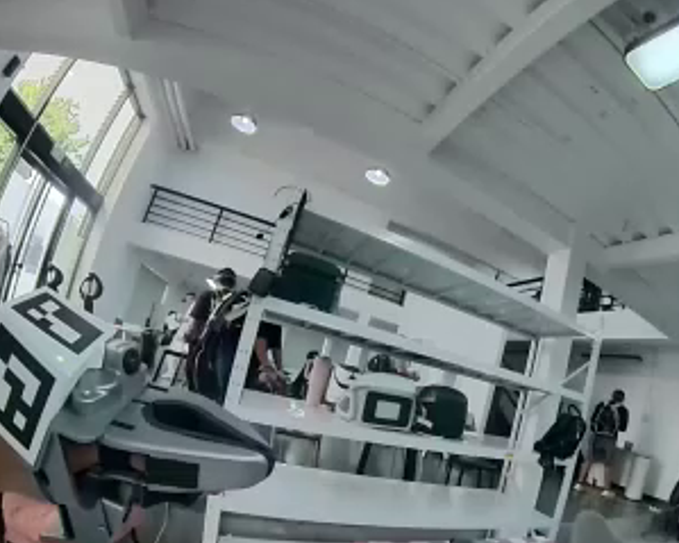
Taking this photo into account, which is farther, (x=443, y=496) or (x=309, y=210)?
(x=443, y=496)

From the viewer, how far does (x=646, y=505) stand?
2670 millimetres

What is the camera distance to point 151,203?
24.710 feet

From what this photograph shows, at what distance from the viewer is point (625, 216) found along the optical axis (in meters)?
2.088

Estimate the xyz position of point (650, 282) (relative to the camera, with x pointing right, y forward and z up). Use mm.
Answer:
(3104, 2609, 83)

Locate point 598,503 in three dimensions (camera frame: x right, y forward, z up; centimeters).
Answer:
(332.8, 293.8, -299.8)

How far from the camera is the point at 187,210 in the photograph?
25.486 feet

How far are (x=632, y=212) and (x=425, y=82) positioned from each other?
1.747m

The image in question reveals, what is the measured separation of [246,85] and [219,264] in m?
5.804

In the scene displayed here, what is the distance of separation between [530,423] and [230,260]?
6.755m

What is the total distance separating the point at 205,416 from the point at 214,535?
4.263 feet

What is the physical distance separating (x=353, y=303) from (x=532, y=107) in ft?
20.295

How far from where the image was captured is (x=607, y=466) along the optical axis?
141.48 inches

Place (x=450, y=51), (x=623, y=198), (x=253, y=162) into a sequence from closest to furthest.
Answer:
(x=450, y=51) < (x=623, y=198) < (x=253, y=162)

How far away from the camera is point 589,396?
1.649m

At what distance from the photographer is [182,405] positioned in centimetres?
24.4

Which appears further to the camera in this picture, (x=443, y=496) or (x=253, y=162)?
(x=253, y=162)

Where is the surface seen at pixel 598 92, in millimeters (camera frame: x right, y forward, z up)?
(1215, 1426, 1025)

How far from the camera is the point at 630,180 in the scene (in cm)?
179.0

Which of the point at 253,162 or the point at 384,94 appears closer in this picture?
the point at 384,94

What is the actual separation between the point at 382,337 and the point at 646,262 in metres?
2.378

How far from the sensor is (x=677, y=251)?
1804 millimetres

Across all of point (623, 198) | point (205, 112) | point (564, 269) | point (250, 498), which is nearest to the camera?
point (250, 498)
